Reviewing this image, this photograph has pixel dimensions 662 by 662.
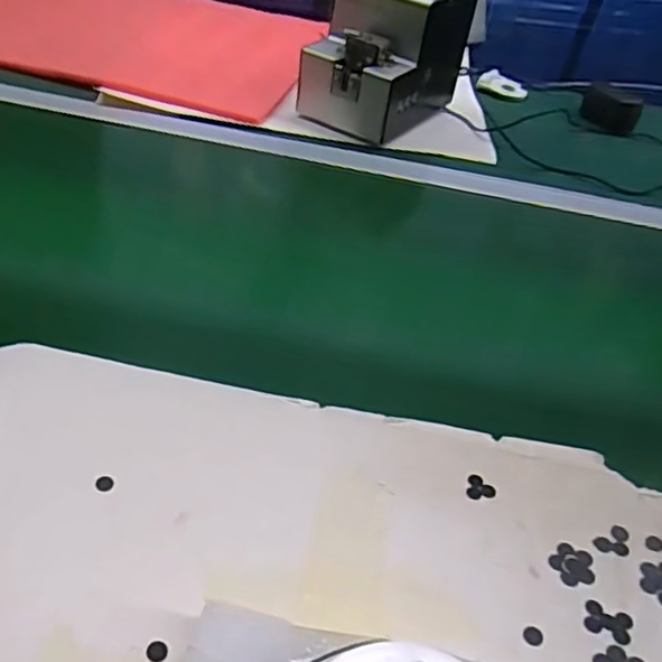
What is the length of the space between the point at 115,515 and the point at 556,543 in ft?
0.864

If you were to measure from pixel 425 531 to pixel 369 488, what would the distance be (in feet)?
0.141

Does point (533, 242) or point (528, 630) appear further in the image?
point (533, 242)

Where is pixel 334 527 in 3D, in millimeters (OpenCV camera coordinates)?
(2, 119, 386)

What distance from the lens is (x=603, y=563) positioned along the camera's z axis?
1.274ft

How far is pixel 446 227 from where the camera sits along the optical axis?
4.178 ft

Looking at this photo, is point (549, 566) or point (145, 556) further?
point (549, 566)

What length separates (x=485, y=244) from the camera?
1251 millimetres

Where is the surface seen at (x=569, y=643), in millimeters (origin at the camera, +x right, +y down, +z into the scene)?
(129, 169, 347)

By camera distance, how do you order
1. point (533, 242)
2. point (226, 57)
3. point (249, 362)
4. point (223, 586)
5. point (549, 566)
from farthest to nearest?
point (249, 362)
point (533, 242)
point (226, 57)
point (549, 566)
point (223, 586)

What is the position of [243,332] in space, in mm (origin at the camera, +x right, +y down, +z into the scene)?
(-191, 4, 1401)

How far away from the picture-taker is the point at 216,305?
4.496ft

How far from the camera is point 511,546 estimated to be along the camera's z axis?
38.8 cm

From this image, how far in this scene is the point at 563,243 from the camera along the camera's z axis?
1.190m

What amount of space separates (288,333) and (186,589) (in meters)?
1.075

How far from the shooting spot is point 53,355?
435 mm

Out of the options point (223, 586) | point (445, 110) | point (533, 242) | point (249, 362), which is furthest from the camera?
point (249, 362)

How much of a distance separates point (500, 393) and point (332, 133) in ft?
2.257

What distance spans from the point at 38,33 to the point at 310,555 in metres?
0.926

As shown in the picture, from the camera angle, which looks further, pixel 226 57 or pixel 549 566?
pixel 226 57

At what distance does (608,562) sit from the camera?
389 mm

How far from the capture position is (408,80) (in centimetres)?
75.6

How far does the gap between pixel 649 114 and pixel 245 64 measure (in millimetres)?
606
